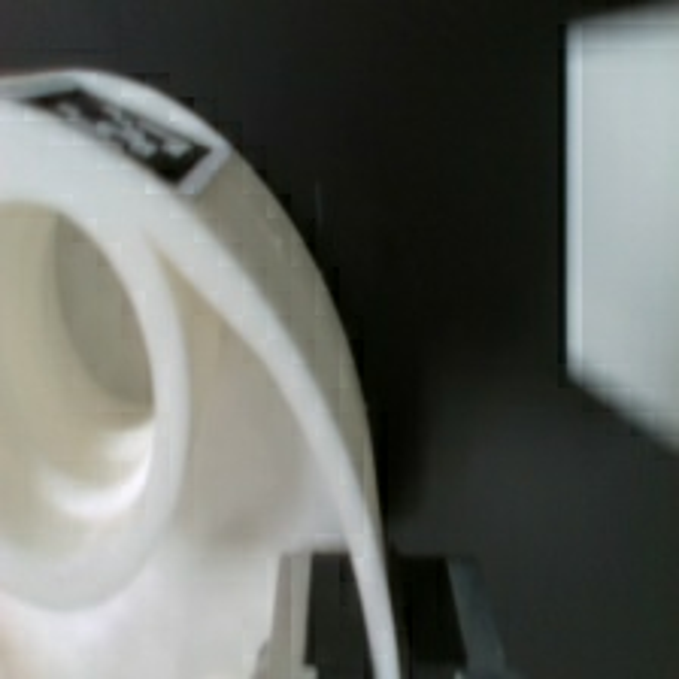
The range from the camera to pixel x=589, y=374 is 9.2 cm.
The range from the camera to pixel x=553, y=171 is 8.5 cm.
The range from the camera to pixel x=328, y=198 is 8.3 cm.
